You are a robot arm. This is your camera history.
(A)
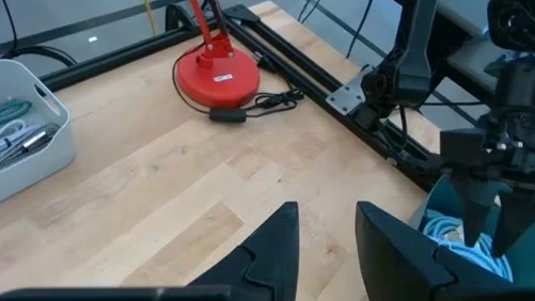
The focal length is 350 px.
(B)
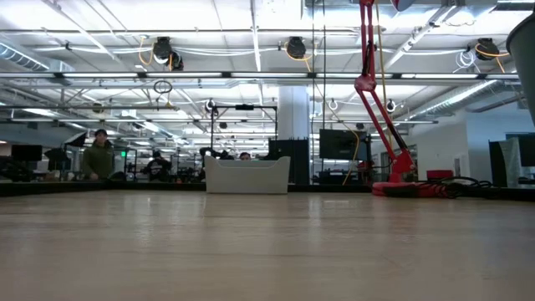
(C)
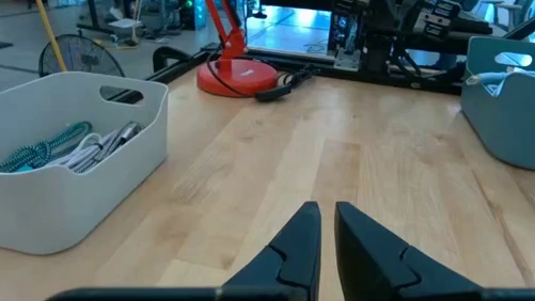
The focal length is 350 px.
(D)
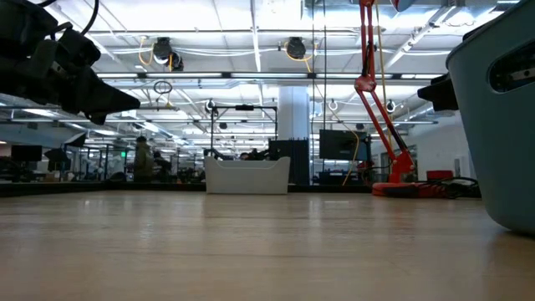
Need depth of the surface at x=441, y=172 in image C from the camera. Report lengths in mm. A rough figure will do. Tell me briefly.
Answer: About 411 mm.
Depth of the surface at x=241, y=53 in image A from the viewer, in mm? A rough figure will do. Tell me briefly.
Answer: Its depth is about 667 mm.
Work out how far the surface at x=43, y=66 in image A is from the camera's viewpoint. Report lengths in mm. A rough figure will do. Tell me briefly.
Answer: Estimated at 1714 mm.
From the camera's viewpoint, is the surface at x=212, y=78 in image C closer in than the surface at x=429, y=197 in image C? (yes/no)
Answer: no
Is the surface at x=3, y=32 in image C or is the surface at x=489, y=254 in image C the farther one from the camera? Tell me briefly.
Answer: The surface at x=3, y=32 in image C, it's more distant.
